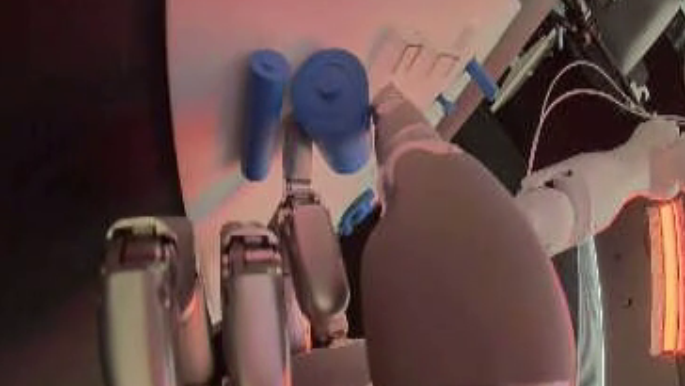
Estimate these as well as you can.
What is the length of the blue cylinder at (x=268, y=70) at its widest or tallest, whichever is longer? -> 4.7 cm
